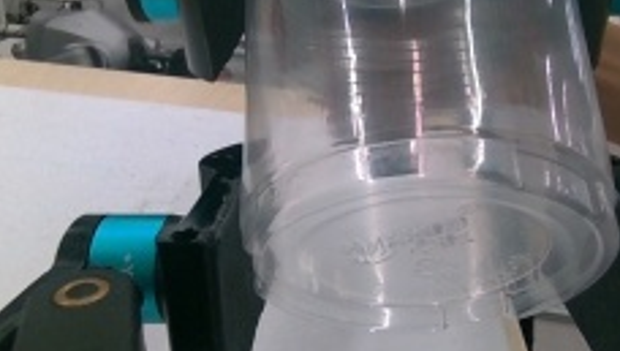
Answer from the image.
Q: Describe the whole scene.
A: A clear plastic cup is seen close up, with its base towards the camera and dark gripper parts around it. Teal cylindrical parts stand out on the black mechanism at the left and top. Behind it are a white surface with a tan edge and some blurry grey equipment.
Q: The spot at pixel (x=178, y=303) closer than the spot at pixel (x=107, y=31)? (yes/no)
A: yes
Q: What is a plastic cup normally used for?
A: It is normally used for holding drinks.
Q: From where this photo was taken, how far away is the spot at pixel (x=1, y=213)? Roughly is fine.
A: 364 mm
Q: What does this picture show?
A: It shows a close-up of a transparent plastic cup among the black and teal parts of a robotic gripper.
Q: Distance from camera to the cup at (x=420, y=129): does it exceed 45 mm? (yes/no)
A: yes
Q: Please give distance of the cup at (x=420, y=129) from the spot at pixel (x=159, y=88). Roughly is fine.
A: 544 mm
